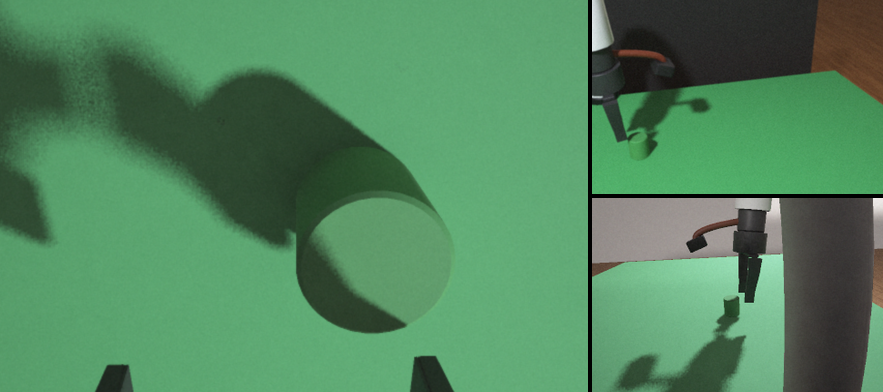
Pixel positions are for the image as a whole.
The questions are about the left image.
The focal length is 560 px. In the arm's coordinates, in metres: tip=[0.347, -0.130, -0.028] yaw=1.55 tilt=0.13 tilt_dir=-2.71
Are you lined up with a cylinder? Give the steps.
Cylinder: pixel (369, 243)
Going straight down, the gripper lands at: (278, 288)
Gap right in the image: about 0.025 m
Gap up in the image: about 0.040 m
Image right, in the arm's axes = (cos(yaw), sin(yaw)) = (cos(1.55), sin(1.55)) = (0.021, 1.000)
Image up, in the arm's axes = (-sin(yaw), cos(yaw)) = (-1.000, 0.021)
Move = gap right * image right + gap up * image up = 0.025 * (0.021, 1.000) + 0.040 * (-1.000, 0.021) = (-0.039, 0.026) m
New position = tip + move = (0.347, -0.130) + (-0.039, 0.026) = (0.308, -0.104) m
Distance to move = sqrt((-0.039)^2 + 0.026^2) = 0.047 m
Lined up (within 0.02 m)? 0.047 >= 0.02, so no
